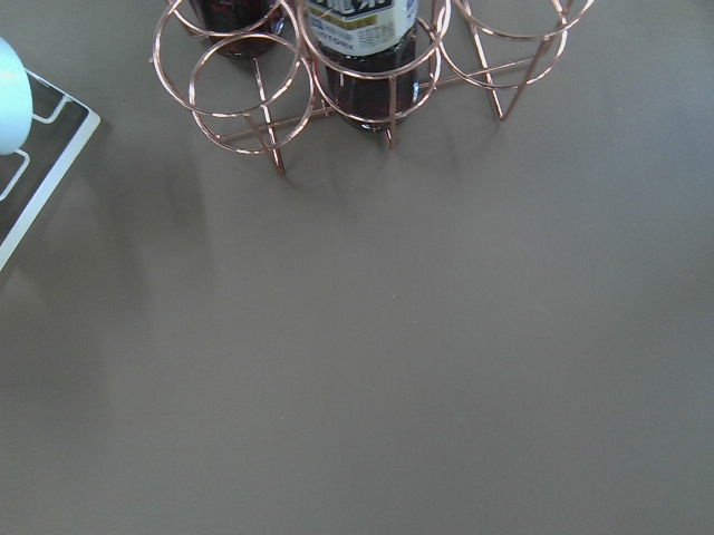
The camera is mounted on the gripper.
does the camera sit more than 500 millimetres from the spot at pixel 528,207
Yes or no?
no

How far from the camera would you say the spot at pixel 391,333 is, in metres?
0.389 metres

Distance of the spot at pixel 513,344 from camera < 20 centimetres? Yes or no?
no

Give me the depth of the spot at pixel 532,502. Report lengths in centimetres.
37.0 centimetres

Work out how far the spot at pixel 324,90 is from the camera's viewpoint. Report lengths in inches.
14.0 inches

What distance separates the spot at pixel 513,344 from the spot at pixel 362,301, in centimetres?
11.7 centimetres

